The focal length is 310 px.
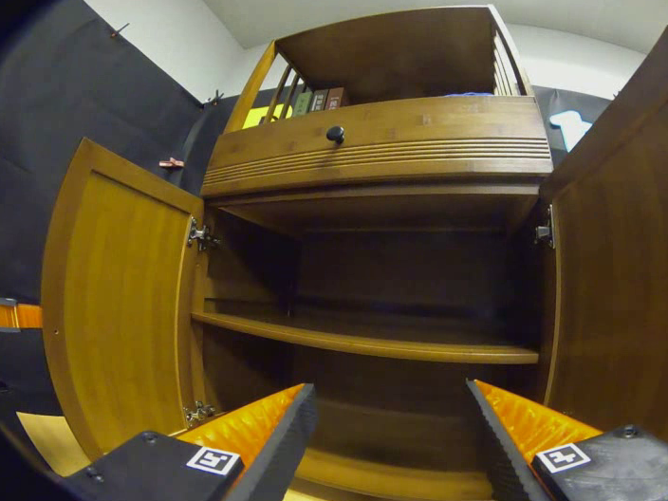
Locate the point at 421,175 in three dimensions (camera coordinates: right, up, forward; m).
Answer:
(0.106, 0.107, 0.353)

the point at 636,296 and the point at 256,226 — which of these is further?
the point at 256,226

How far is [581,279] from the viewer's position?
0.198m

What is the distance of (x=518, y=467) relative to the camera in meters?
0.056

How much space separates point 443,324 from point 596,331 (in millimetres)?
443

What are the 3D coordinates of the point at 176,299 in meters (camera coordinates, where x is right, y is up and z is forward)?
(-0.268, -0.091, 0.460)

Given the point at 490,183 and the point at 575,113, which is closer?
the point at 490,183

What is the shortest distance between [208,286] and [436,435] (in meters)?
0.577

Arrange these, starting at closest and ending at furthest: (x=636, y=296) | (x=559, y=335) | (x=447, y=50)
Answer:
(x=636, y=296) < (x=559, y=335) < (x=447, y=50)

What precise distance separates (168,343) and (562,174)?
0.600 meters

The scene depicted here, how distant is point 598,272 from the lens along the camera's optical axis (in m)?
0.171

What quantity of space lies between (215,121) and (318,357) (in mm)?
1159

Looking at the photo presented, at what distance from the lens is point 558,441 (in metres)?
0.062

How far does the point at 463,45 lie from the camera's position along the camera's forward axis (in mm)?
539

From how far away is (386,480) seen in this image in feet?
1.190

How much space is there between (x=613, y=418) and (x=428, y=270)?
1.741ft

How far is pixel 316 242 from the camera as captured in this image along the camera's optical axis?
0.754 metres

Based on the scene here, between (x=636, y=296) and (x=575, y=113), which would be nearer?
(x=636, y=296)

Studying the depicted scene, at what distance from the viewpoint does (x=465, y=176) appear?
0.332 m

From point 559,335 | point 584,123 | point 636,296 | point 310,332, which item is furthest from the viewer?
point 584,123

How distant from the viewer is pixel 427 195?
37.5 centimetres

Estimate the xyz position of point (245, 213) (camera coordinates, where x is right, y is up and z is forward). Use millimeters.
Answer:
(-176, 82, 576)

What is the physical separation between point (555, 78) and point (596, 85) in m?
0.227
